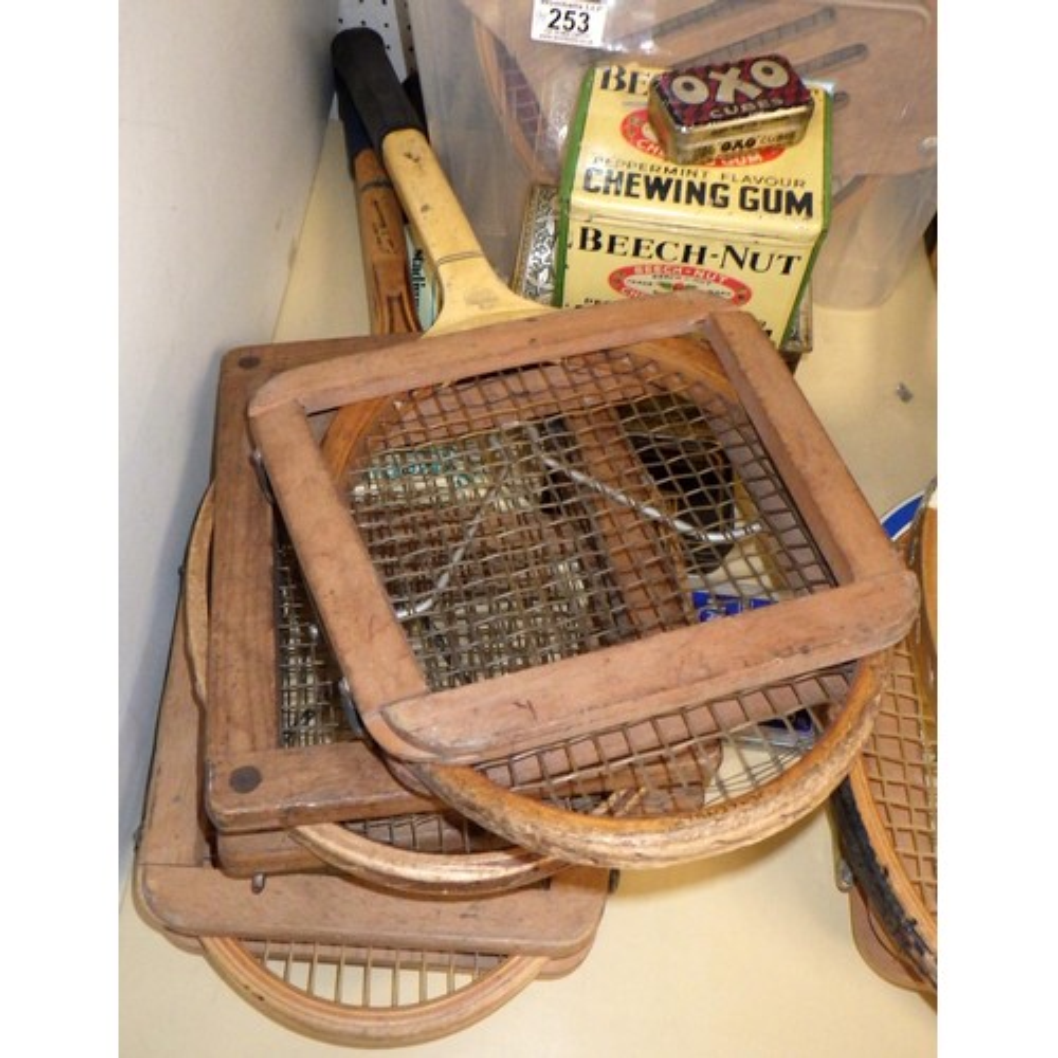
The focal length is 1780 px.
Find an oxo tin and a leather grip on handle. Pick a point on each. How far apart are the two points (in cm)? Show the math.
Oxo tin: at (728, 108), depth ≈ 106.9 cm
Leather grip on handle: at (373, 85), depth ≈ 127.7 cm
Gap in the image plane ≈ 24.1 cm
Depth gap = 127.7 − 106.9 = 20.8 cm
Total distance = √(gap in the image plane² + depth gap²) = √(24.1² + 20.8²) = 31.8 cm
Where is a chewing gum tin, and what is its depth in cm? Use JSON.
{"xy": [688, 210], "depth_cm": 107.1}
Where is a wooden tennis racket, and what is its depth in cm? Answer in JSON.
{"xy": [625, 534], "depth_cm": 97.9}
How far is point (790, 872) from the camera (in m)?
1.084
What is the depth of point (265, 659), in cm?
93.1
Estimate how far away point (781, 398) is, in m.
0.952
